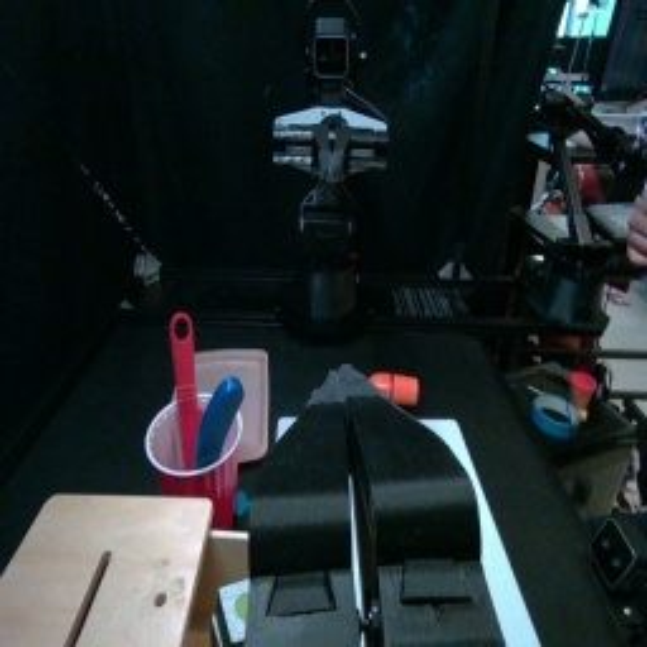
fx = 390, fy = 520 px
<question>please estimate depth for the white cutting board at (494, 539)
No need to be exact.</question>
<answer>around 41 cm</answer>
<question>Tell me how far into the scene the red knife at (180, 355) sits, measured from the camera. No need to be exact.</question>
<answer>around 36 cm</answer>
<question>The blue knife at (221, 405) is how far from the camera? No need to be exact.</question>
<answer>around 35 cm</answer>
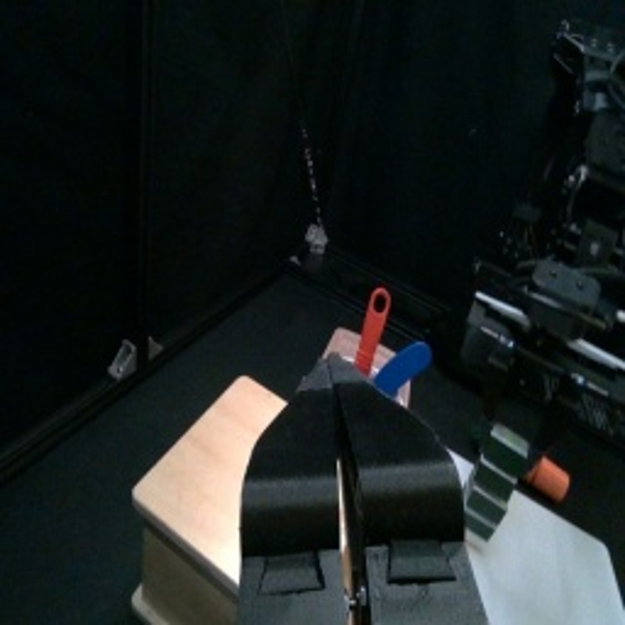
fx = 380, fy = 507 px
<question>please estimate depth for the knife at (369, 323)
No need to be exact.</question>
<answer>around 39 cm</answer>
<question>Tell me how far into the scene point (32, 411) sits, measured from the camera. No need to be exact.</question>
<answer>around 38 cm</answer>
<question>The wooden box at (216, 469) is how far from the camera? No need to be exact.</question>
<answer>around 28 cm</answer>
